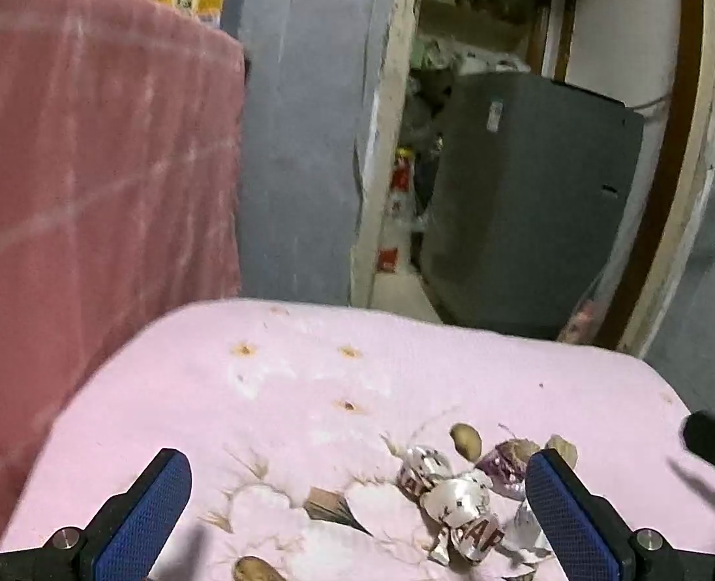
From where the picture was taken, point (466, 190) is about 120.3 cm away.
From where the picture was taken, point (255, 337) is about 24.7 cm away.
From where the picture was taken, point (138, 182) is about 26.8 cm away.
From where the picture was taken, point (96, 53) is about 16.6 cm away.
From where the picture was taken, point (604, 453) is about 19.8 cm away.
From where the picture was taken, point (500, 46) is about 160.9 cm away.
